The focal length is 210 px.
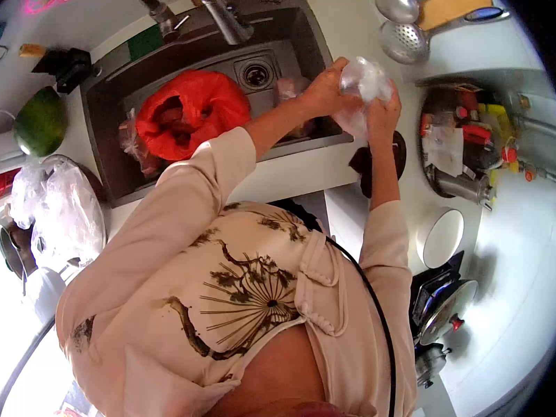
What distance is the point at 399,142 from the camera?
1.469ft

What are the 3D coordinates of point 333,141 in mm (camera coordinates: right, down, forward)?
(134, -159, 479)

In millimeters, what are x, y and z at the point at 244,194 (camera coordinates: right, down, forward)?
(-82, -35, 520)

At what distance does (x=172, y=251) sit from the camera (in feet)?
0.518

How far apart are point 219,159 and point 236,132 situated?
48 mm

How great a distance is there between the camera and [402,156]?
0.457 m

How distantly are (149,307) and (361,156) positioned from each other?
0.518 meters

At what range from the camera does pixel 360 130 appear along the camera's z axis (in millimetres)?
399

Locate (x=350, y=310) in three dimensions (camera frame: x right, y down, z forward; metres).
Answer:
(0.080, 0.107, 0.199)

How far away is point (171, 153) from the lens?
474 millimetres

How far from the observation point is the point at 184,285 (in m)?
0.138

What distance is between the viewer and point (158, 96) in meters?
0.423

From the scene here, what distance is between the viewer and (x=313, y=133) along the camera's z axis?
61.5 cm

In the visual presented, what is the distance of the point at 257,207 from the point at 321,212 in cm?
99.6

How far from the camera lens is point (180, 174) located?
0.246m
